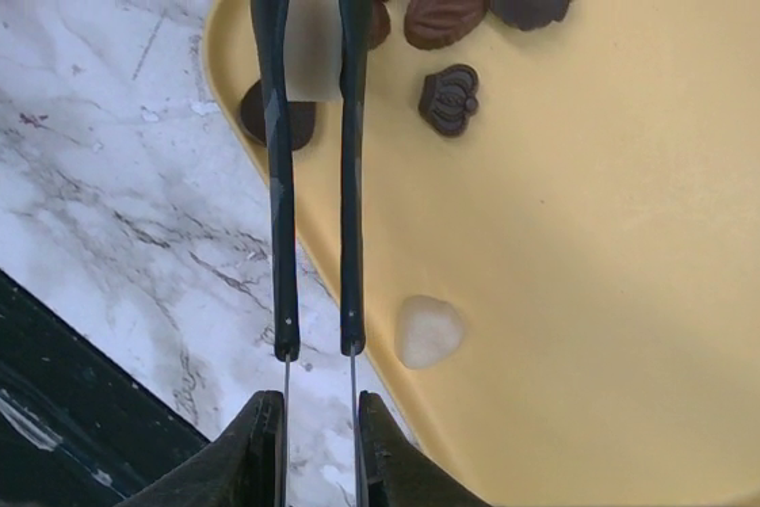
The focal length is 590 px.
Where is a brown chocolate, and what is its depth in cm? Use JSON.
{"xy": [449, 105], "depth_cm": 22.1}
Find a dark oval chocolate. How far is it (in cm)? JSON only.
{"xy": [434, 30], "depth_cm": 21.4}
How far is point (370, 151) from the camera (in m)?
0.245
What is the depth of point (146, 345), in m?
0.298
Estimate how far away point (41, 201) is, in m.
0.282
